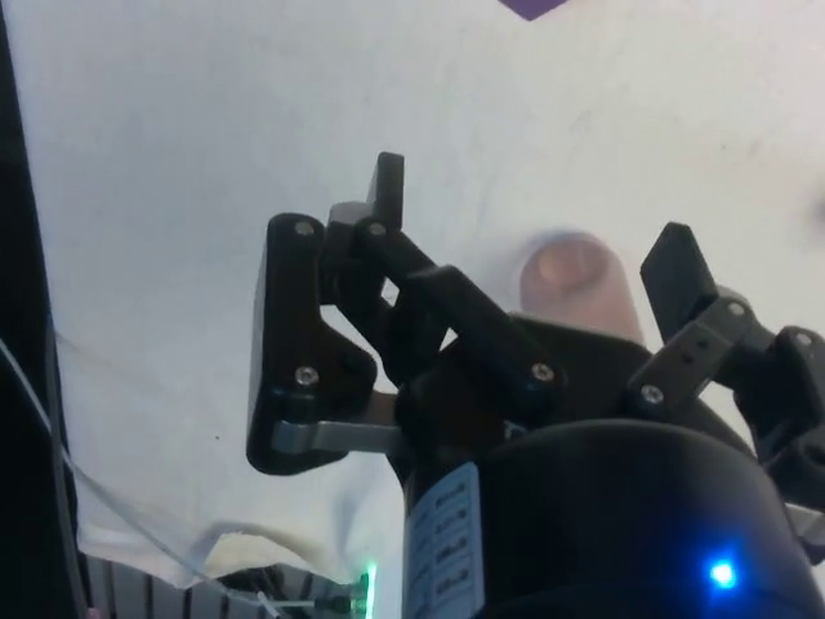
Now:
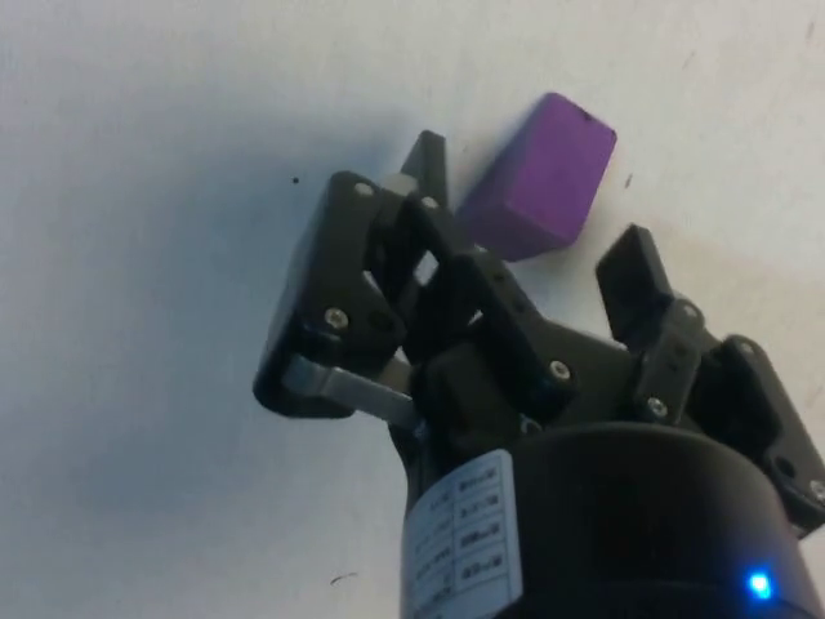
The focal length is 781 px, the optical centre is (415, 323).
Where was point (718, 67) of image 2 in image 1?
out of view
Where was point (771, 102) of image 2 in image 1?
out of view
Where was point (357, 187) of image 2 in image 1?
moved
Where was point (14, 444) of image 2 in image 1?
[156, 166]
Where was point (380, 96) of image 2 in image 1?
out of view
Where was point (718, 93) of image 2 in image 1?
out of view
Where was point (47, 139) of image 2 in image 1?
out of view
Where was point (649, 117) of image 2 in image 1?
out of view
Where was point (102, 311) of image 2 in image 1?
[229, 54]
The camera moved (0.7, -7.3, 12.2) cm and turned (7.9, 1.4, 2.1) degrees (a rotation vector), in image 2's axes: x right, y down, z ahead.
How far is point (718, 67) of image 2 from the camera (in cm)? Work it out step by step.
Same point in image 1: out of view, so can't triangulate
Depth by eye ~ 23.8 cm
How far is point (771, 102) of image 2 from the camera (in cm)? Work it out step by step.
Same point in image 1: out of view, so can't triangulate
Depth by eye ~ 24.4 cm
